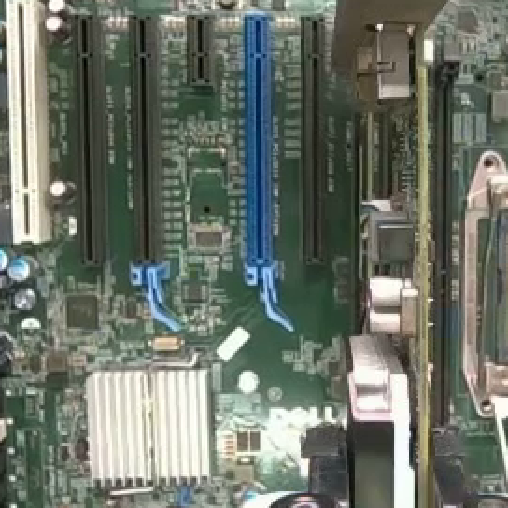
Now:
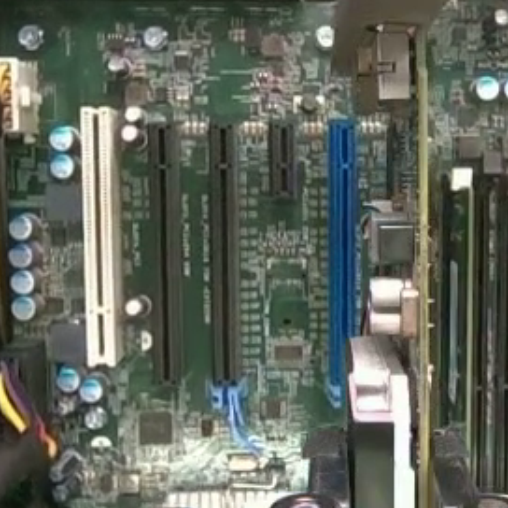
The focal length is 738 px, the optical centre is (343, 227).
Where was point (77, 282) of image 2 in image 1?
[7, 168]
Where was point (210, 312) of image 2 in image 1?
[132, 198]
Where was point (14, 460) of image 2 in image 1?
out of view
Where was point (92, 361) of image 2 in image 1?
[18, 239]
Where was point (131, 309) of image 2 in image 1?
[55, 190]
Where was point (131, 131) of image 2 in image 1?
[55, 21]
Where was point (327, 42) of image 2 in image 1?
out of view
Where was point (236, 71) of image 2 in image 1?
out of view
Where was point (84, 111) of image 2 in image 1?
out of view
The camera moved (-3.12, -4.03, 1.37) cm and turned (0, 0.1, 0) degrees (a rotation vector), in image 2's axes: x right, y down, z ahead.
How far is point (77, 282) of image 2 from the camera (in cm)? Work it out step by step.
Match in image 1: (7, 168)
Lens distortion: small
With the camera's turn undone = (7, 168) rotated by (0, -0.1, 0) degrees = (5, 168)
Disparity in y = 168 - 282 = -114 px
Pixels from centre = 168 - 227 = -59 px
Depth = (focal length × move down - pixels from centre × move ahead) / disparity = (738 × (-4.03) - (-59) × 1.37) / (-114) = (-2974.14 - (-80.83)) / (-114) = -2893.31 / (-114) = 25.4 cm
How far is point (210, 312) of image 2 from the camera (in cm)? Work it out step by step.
Match in image 1: (132, 198)
Lens distortion: small
With the camera's turn undone = (132, 198) rotated by (0, -0.1, 0) degrees = (131, 198)
Disparity in y = 198 - 312 = -114 px
Pixels from centre = 198 - 227 = -29 px
Depth = (focal length × move down - pixels from centre × move ahead) / disparity = (738 × (-4.03) - (-29) × 1.37) / (-114) = (-2974.14 - (-39.73)) / (-114) = -2934.41 / (-114) = 25.7 cm
